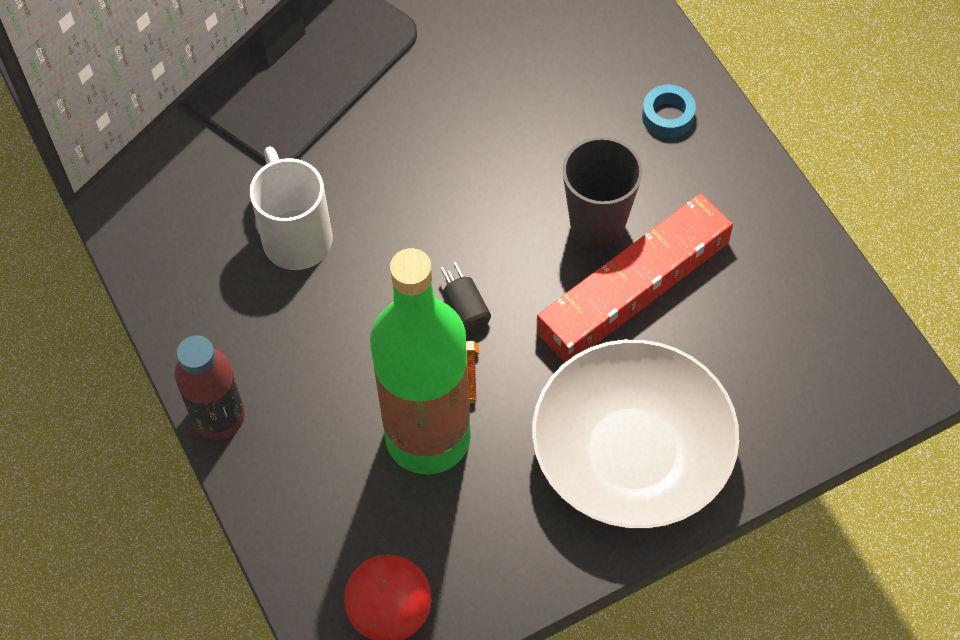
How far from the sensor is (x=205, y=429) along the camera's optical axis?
147.9cm

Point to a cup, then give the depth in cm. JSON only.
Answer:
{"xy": [600, 181], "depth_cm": 157.1}

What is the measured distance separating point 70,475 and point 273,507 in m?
0.752

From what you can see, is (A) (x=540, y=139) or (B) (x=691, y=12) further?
(B) (x=691, y=12)

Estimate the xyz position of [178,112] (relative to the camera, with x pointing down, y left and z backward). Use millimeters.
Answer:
(-205, 298, -1663)

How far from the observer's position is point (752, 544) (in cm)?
207.8

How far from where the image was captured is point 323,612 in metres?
1.420

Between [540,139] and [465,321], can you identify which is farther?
[540,139]

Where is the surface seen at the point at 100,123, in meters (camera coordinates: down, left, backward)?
(-0.172, 0.331, -1.470)

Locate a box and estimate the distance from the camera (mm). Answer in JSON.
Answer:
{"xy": [634, 278], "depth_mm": 1526}

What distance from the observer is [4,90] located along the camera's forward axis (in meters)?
2.418

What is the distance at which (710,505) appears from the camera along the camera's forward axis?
146.0 cm

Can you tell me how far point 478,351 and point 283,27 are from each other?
39.0 centimetres

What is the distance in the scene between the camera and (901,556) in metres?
2.068

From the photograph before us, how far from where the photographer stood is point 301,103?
1.654m

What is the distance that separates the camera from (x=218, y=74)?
1672mm

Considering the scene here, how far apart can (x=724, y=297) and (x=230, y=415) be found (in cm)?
46.4

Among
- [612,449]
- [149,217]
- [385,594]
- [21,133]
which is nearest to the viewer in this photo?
[385,594]

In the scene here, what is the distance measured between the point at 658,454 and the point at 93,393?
969 mm
